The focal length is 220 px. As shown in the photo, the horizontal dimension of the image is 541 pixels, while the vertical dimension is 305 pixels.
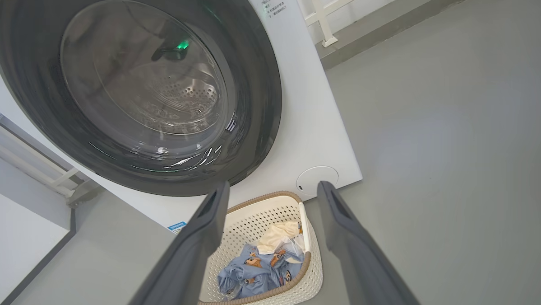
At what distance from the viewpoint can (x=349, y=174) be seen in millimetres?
548

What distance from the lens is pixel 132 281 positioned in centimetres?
73.8

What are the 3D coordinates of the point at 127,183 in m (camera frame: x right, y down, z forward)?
(-0.320, 0.070, 0.485)

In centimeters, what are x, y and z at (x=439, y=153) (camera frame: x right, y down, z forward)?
(40.0, 0.3, 52.9)

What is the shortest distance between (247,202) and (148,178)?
0.23m

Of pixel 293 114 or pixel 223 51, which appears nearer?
pixel 223 51

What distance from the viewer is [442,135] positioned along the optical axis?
0.56 meters

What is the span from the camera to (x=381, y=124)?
0.69 meters

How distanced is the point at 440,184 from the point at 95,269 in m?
1.27

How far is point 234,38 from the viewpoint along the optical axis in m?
0.30

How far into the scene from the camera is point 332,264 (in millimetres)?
476

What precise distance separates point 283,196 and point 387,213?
0.23 m

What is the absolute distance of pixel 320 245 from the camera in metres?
0.51

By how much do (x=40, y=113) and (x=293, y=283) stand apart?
0.53m

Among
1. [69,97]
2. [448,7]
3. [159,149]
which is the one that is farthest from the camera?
[448,7]

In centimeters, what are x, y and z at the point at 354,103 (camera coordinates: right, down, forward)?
(30.5, -17.8, 81.5)

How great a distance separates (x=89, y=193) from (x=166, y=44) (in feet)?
5.39

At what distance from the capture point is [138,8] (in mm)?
305

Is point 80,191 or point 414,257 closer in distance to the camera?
point 414,257

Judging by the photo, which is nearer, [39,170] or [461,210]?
[461,210]

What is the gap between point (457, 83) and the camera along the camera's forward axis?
0.65m

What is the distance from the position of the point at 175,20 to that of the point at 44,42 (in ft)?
0.72

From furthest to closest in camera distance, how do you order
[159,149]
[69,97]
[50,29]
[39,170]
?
[39,170], [159,149], [69,97], [50,29]
